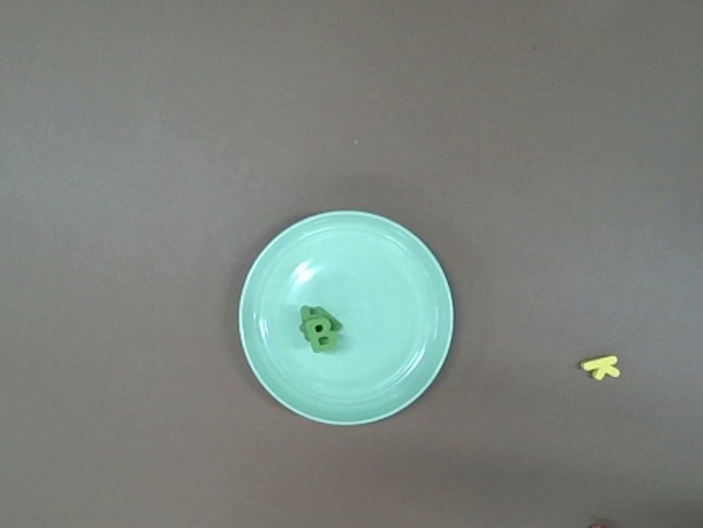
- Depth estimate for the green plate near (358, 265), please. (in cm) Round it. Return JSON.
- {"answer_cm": 60}
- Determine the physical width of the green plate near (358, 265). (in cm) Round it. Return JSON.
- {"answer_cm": 20}
